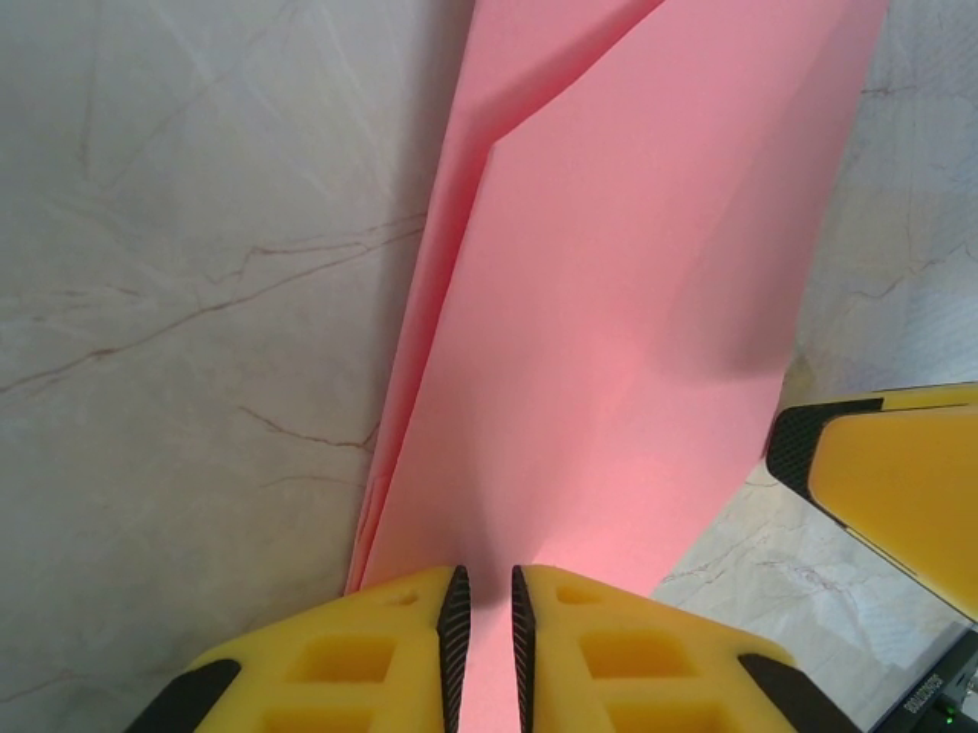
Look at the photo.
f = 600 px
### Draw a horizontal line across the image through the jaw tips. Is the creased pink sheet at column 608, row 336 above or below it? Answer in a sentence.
In the image, the creased pink sheet at column 608, row 336 is above the jaw tips.

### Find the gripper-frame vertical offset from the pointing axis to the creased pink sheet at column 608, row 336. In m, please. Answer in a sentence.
For the arm to point straight at the creased pink sheet at column 608, row 336, its up/down shift in the tool frame is 0.035 meters up.

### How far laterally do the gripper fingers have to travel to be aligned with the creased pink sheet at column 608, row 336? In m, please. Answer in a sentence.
Measured left/right from the fingertips, the creased pink sheet at column 608, row 336 sits 0.020 meters right.

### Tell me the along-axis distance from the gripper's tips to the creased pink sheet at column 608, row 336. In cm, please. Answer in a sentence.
The fingertips would draw level with the creased pink sheet at column 608, row 336 after a forward move of 2.0 centimeters.

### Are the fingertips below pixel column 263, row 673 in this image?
No.

